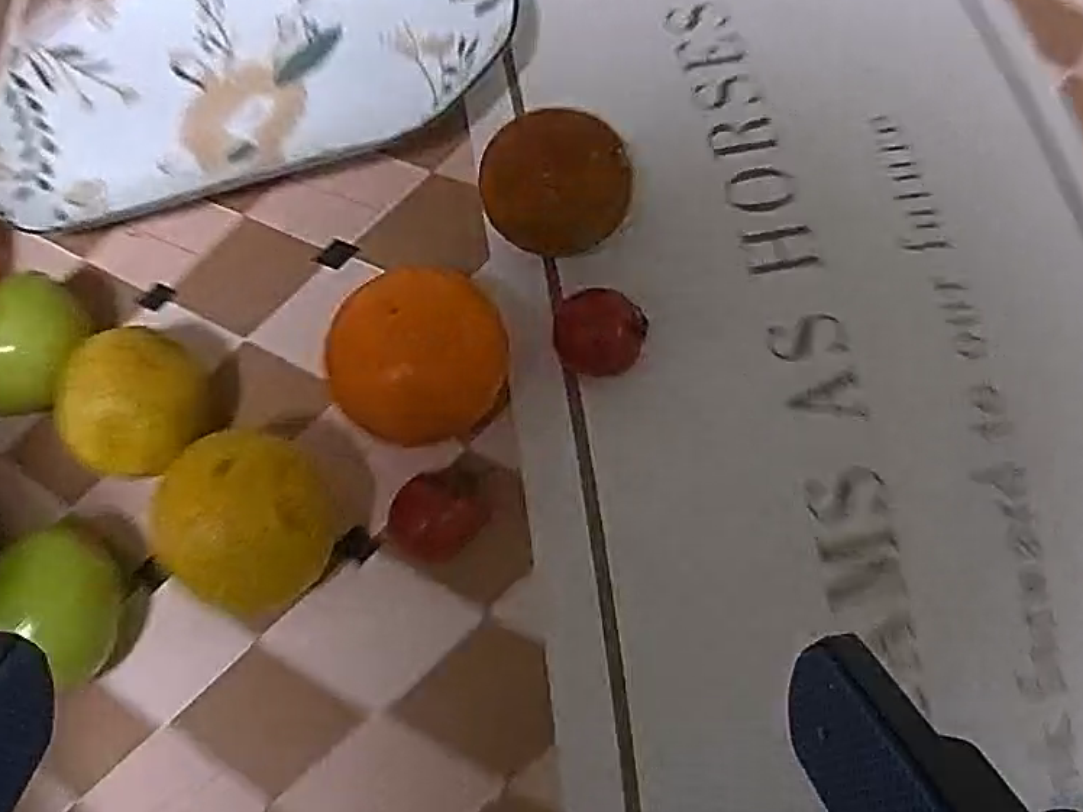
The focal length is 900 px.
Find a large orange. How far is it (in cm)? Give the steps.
Pixel: (420, 352)
Edge pixels: (326, 356), (508, 356)
Apparent size = 508 − 326 = 182 px
Actual size ≈ 6.2 cm
Distance = focal length × actual size / apparent size = 900 × 6.2 / 182 = 30.7 cm
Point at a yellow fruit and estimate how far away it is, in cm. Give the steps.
Pixel: (243, 516)
Edge pixels: (175, 460), (314, 579)
Apparent size = √((314 − 175)² + (579 − 460)²) = 183 px
Actual size ≈ 6.0 cm
Distance = focal length × actual size / apparent size = 900 × 6.0 / 183 = 29.5 cm
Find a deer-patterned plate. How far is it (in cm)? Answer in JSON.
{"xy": [298, 45], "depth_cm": 40.6}
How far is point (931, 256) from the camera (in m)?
0.30
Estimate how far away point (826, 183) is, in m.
0.33
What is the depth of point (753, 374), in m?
0.31
